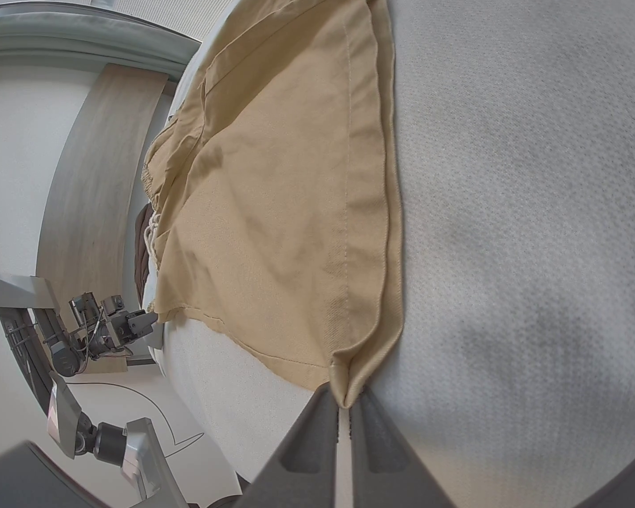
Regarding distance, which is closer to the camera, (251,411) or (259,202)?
(259,202)

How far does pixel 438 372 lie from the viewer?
0.207 ft

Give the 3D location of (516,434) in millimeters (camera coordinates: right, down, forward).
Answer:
(58, 54, 41)

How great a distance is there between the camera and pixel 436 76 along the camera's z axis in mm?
68

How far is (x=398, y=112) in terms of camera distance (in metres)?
0.08

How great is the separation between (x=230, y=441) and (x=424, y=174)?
11.27 inches

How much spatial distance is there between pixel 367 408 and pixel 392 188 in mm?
75

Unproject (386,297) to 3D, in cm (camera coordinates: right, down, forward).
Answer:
(2.2, 1.4, 7.2)

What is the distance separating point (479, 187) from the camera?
58 millimetres

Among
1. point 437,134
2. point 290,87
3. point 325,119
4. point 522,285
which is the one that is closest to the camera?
point 522,285

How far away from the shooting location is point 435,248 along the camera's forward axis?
0.223ft

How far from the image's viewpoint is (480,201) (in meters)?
0.06

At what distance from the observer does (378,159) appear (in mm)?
77

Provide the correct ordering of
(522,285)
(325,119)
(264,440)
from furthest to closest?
(264,440), (325,119), (522,285)

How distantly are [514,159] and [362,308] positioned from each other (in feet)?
0.22

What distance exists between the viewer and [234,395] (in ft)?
0.57

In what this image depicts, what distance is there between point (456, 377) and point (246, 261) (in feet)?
0.39

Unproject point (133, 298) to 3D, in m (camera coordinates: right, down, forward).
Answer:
(-0.793, 0.179, 0.837)

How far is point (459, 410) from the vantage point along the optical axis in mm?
56

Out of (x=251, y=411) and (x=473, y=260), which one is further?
(x=251, y=411)

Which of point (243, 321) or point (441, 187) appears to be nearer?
point (441, 187)

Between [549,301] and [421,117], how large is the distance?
0.07m

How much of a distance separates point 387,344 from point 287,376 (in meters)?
0.07
